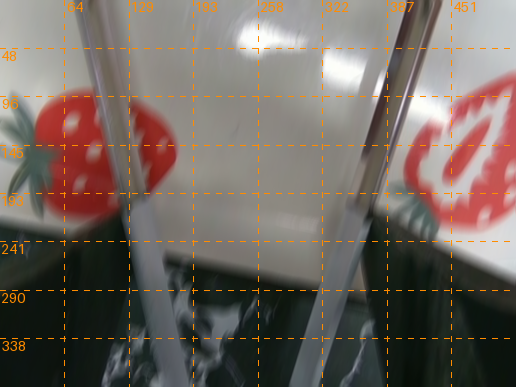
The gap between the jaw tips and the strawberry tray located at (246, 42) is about 2.4 in.
